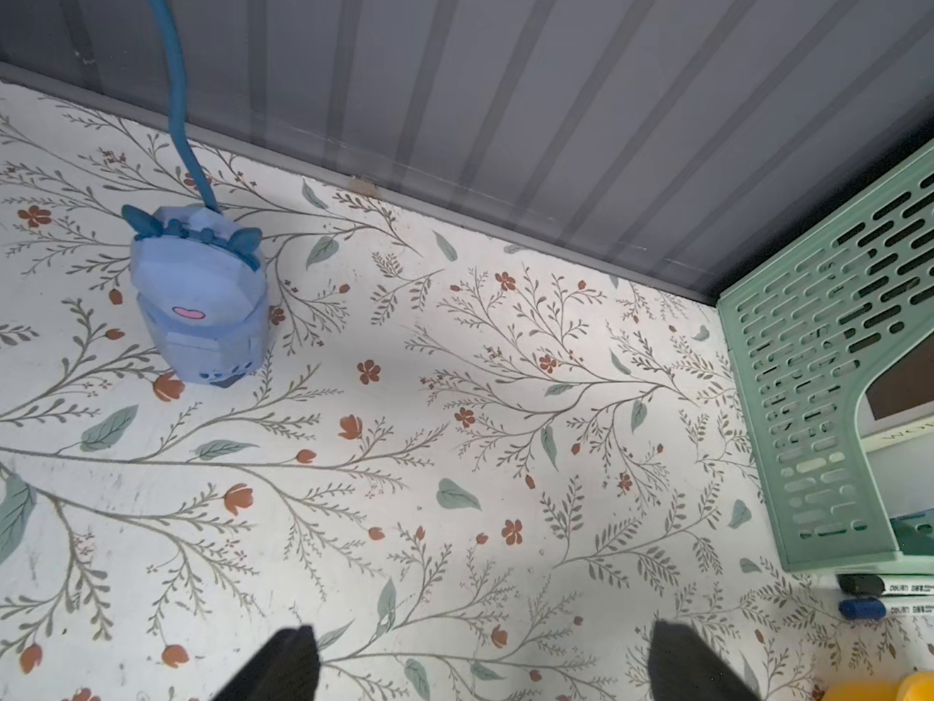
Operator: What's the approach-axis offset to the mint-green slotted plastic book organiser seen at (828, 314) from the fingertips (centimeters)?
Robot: approx. 30.6 centimeters
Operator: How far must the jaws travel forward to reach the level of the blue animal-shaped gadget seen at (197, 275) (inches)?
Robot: approx. 5.7 inches
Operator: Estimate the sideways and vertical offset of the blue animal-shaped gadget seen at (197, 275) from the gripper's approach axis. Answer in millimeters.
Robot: 123 millimeters left and 32 millimeters up
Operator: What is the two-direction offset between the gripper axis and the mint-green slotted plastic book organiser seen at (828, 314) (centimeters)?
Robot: 28.8 centimeters right and 4.2 centimeters down
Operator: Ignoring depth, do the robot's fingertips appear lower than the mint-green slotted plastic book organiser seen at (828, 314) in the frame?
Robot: yes
